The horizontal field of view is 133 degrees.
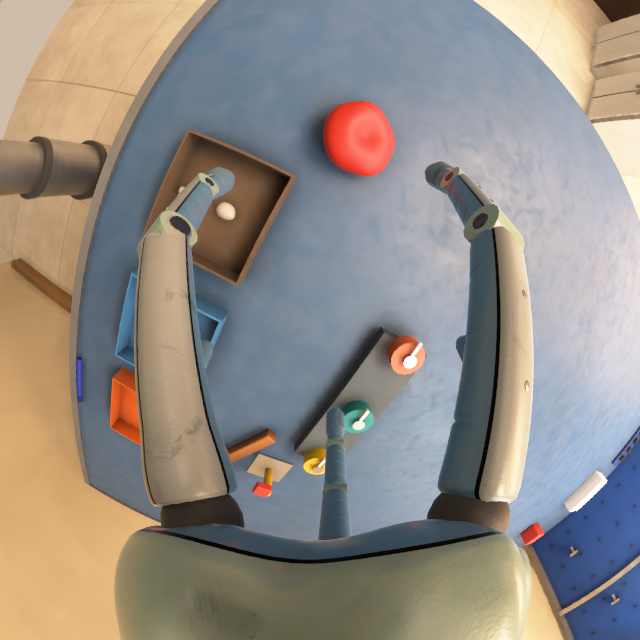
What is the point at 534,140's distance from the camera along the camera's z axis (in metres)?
0.27

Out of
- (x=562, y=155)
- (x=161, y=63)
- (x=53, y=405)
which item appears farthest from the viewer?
(x=53, y=405)

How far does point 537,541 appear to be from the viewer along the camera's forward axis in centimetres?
109.8

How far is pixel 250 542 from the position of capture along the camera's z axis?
0.092 feet

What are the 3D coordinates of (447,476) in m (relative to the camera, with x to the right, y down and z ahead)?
(0.021, 0.026, 0.037)

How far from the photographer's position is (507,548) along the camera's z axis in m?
0.02

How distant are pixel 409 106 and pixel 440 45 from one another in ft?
0.43

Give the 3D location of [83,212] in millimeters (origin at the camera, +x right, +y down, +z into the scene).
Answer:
(-1248, -567, 995)

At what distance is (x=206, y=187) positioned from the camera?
0.10 metres

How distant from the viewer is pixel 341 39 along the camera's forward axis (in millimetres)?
220

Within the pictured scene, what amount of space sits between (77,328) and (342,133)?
502 millimetres

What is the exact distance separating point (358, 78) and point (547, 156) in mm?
319

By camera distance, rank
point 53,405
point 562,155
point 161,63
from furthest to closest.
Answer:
point 53,405 > point 562,155 > point 161,63

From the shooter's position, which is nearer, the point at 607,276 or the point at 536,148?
the point at 536,148

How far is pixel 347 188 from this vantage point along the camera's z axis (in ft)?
0.99

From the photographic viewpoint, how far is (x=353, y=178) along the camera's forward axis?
29.9 cm

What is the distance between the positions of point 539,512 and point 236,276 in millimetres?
1623

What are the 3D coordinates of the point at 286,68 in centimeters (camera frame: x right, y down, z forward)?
(-4.1, -31.0, 23.7)

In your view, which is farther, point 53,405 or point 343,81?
point 53,405

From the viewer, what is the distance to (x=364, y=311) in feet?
1.20

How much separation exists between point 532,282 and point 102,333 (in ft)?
2.35

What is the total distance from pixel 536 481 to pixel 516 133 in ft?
3.38

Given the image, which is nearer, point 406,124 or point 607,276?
point 406,124
